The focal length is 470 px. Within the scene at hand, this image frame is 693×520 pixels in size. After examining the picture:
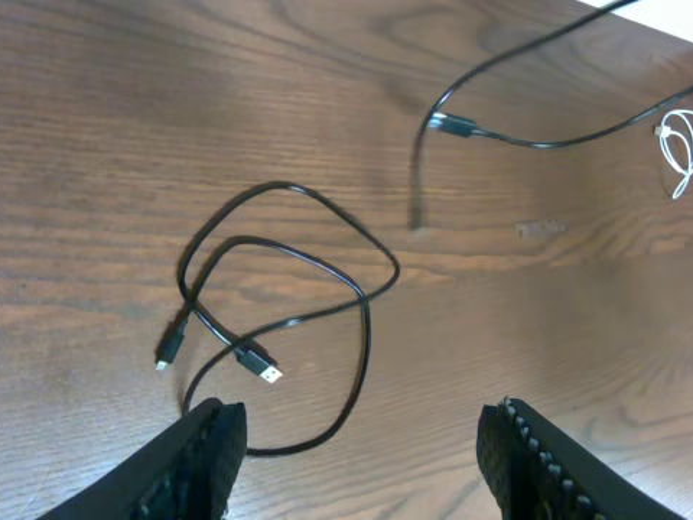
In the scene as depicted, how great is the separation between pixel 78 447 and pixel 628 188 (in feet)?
2.22

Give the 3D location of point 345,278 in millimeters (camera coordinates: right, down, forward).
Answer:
(0, 15, 391)

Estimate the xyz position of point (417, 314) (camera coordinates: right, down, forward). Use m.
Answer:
(0.065, 0.049, 0.425)

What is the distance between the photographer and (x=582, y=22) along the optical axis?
61.5 cm

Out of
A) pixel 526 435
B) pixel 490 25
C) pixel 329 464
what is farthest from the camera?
pixel 490 25

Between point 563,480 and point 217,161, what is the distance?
0.33 m

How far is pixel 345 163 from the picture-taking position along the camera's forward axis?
407 mm

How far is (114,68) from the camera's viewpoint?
0.33 metres

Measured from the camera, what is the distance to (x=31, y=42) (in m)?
0.30

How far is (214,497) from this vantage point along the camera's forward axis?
8.1 centimetres

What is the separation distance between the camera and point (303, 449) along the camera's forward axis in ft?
1.17

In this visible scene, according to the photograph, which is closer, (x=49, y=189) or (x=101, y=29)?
(x=49, y=189)

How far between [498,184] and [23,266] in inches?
16.70

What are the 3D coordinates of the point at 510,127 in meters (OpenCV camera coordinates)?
(0.184, -0.148, 0.519)

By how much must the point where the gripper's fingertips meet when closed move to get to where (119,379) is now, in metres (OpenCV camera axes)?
(-0.148, 0.042, 0.209)

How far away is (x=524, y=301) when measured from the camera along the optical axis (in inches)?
19.50

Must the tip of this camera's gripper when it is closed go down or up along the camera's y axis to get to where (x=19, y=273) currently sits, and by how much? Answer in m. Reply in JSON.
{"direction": "up", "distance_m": 0.026}

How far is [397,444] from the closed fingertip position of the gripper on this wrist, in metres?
0.33

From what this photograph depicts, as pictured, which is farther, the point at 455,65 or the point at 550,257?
the point at 550,257

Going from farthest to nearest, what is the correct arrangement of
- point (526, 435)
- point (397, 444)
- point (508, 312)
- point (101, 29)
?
point (508, 312) → point (397, 444) → point (101, 29) → point (526, 435)

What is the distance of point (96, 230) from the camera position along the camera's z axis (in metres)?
0.31

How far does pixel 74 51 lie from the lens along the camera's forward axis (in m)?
0.32

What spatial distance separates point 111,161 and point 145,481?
30.1 cm

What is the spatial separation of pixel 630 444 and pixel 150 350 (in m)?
0.56

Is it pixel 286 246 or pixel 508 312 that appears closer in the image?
pixel 286 246

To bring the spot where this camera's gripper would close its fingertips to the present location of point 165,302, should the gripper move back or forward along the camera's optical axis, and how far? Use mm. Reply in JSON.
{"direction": "forward", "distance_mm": 228}

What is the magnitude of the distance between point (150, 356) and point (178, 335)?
0.02 metres
